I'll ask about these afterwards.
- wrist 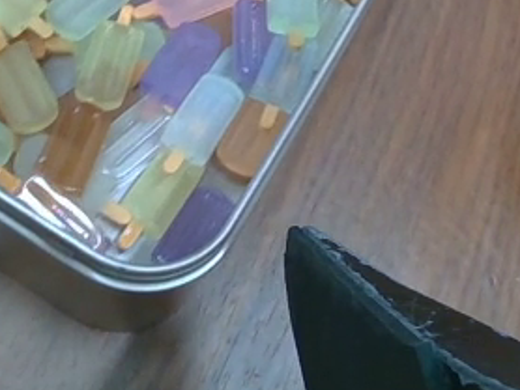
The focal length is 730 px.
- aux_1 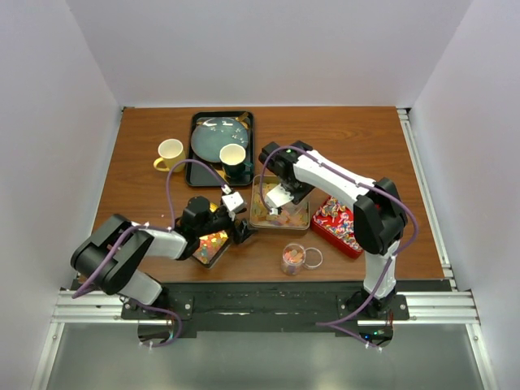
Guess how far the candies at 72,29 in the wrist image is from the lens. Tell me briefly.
Its depth is about 20.6 cm.

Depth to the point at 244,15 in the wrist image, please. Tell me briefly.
About 22.2 cm.

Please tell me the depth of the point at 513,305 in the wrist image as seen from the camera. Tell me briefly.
I'd say 22.2 cm.

